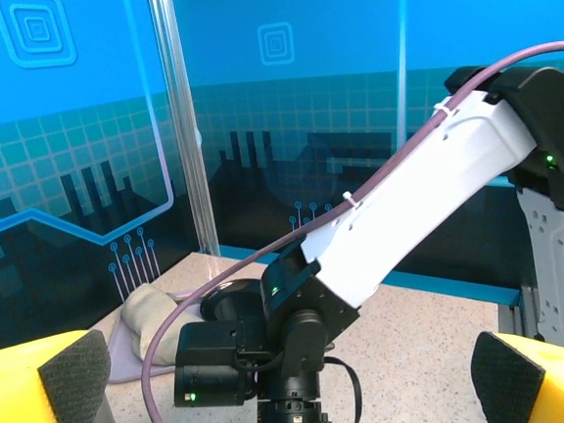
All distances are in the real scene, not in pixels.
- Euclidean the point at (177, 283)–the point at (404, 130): 579 mm.
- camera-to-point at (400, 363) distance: 573 mm.
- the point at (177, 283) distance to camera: 859 mm.
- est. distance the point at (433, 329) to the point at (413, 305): 71 mm.
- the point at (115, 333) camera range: 710 mm.
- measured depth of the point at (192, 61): 857 mm.
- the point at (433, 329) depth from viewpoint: 634 mm.
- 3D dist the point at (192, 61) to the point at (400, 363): 742 mm.
